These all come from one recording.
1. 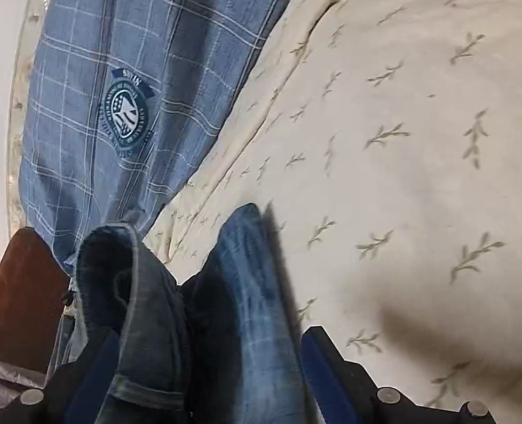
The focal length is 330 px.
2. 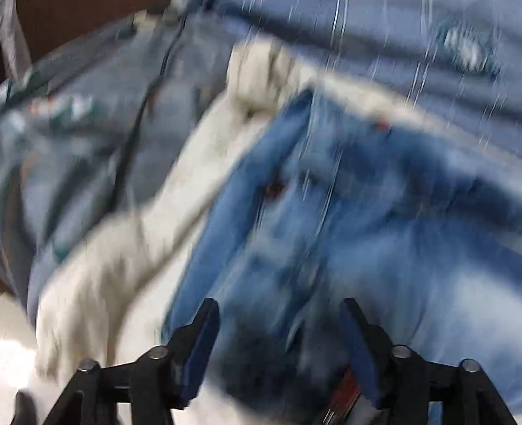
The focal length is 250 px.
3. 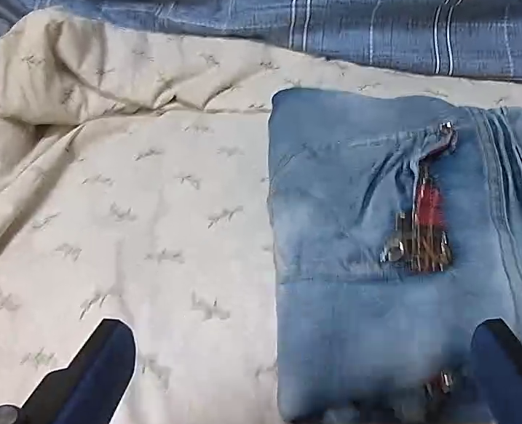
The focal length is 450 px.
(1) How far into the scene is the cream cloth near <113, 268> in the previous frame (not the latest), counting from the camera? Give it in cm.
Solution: 15.7
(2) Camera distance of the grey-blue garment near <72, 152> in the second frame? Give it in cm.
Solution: 18.1
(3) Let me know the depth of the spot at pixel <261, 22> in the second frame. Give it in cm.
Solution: 35.9
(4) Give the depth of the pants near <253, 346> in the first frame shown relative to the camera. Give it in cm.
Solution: 19.5
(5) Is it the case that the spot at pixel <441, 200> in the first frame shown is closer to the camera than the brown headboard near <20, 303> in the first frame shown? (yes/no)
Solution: Yes
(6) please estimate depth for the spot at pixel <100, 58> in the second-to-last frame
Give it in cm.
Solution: 25.0
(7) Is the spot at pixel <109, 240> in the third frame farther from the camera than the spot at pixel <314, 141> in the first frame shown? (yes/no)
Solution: Yes
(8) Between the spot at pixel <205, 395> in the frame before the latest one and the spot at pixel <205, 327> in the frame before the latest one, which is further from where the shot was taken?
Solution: spot at pixel <205, 395> in the frame before the latest one
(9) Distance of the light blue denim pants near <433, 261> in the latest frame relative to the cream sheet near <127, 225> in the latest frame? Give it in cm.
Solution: 20.1
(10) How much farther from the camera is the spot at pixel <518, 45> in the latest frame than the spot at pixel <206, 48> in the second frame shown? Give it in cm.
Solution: 5.7
